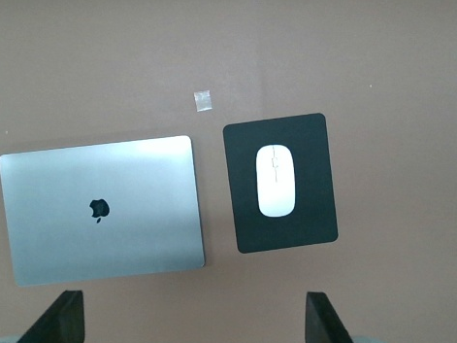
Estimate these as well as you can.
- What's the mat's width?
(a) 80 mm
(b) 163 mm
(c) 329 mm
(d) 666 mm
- (b)
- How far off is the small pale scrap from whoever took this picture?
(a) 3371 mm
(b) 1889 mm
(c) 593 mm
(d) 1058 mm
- (c)
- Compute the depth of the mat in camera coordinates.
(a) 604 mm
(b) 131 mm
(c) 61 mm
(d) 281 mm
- (a)
